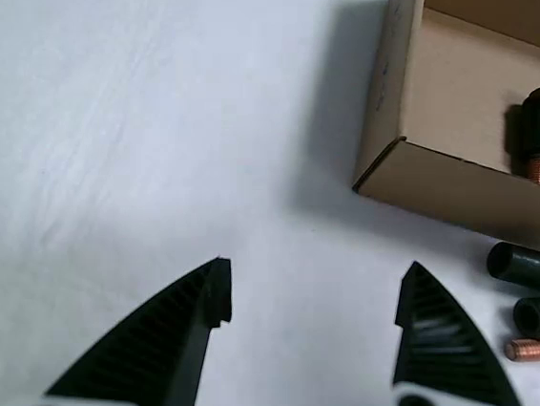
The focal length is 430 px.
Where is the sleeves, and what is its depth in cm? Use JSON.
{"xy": [521, 266], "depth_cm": 20.5}
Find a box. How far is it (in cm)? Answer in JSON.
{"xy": [444, 181], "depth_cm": 19.7}
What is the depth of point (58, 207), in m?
0.199
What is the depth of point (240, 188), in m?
0.219
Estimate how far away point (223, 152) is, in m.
0.228
